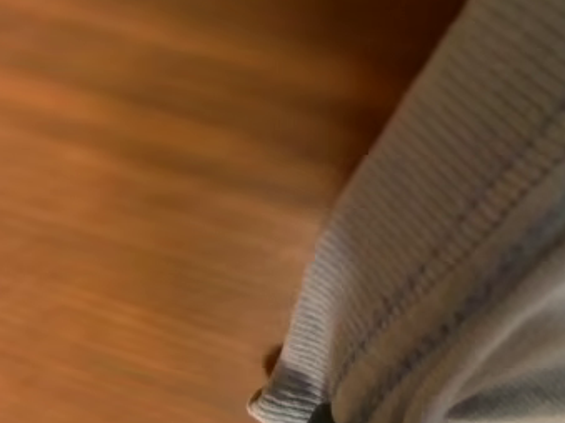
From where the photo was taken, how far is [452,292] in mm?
68

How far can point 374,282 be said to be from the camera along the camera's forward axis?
74mm

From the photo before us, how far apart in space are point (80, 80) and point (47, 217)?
0.029m

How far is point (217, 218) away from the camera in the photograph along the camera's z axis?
0.085 metres

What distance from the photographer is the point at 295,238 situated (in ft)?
0.265

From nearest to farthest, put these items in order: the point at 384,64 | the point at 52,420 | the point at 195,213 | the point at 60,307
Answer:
the point at 384,64 → the point at 195,213 → the point at 60,307 → the point at 52,420

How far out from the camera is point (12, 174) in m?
0.096

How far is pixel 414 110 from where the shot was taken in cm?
6.2

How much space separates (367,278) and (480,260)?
0.054 ft

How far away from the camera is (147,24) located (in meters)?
0.072

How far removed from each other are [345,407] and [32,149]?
0.063 meters

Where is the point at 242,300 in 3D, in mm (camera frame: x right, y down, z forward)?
(-6, 15, 92)

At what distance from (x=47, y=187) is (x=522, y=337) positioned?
0.077 m

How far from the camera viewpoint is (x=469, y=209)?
0.063 metres

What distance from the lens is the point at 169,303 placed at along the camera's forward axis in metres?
0.099

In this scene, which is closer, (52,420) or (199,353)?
(199,353)

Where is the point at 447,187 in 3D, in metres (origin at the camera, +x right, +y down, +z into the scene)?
(0.020, -0.003, 0.064)

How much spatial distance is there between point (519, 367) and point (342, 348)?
1.03 inches

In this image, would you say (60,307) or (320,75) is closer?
(320,75)

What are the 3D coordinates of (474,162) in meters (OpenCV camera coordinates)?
(0.022, -0.006, 0.061)

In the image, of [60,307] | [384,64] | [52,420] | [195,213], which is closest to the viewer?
[384,64]

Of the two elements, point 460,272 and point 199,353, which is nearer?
point 460,272

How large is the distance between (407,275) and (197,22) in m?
0.041
